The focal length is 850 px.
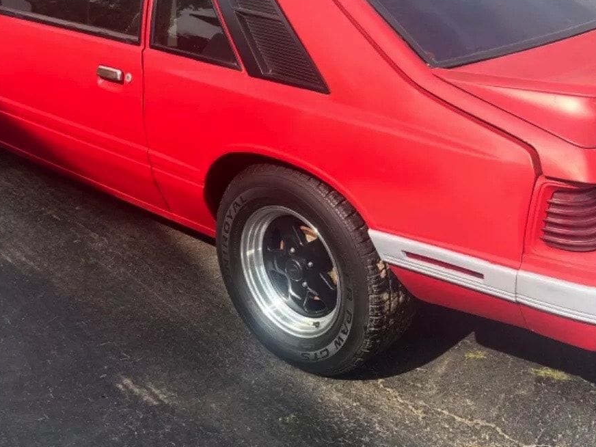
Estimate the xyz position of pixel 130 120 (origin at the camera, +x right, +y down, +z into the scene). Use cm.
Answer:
(-71, -44, 362)

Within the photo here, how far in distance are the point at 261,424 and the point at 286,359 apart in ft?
1.21

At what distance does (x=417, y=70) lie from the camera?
267 cm

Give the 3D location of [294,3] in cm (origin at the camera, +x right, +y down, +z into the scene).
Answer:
(-1, -76, 293)

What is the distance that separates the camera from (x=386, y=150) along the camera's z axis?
2.68 m

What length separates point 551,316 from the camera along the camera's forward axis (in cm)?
249

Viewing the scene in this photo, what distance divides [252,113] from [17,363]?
1.35m

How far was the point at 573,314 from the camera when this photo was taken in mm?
2432

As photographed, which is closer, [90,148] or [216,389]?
[216,389]

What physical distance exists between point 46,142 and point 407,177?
2.23m

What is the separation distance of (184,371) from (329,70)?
1.29 metres

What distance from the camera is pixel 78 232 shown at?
4443 mm

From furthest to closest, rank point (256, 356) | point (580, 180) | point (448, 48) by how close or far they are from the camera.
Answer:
point (256, 356), point (448, 48), point (580, 180)

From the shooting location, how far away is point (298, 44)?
2928mm

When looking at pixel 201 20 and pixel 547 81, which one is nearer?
pixel 547 81

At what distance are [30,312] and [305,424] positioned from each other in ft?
4.67

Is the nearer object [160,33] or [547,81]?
[547,81]

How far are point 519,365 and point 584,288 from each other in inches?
38.6

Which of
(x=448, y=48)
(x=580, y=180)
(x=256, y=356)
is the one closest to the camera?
(x=580, y=180)

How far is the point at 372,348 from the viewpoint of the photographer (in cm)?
301

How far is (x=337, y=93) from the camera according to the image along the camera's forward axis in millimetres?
2809

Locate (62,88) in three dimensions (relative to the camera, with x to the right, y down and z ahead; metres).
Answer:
(-1.08, -0.62, 3.91)

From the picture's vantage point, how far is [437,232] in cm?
264
